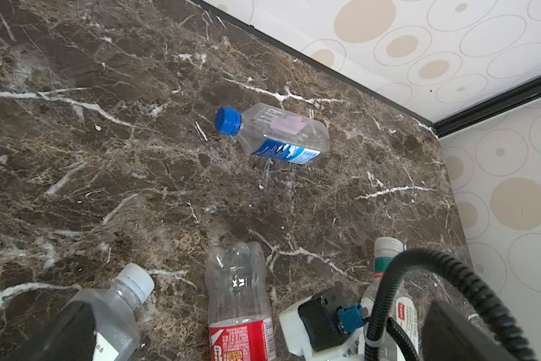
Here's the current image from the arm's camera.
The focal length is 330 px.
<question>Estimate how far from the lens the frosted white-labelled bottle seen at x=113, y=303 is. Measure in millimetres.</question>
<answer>250</answer>
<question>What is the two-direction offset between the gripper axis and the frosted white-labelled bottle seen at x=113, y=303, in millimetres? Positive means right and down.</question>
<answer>[-105, 131]</answer>
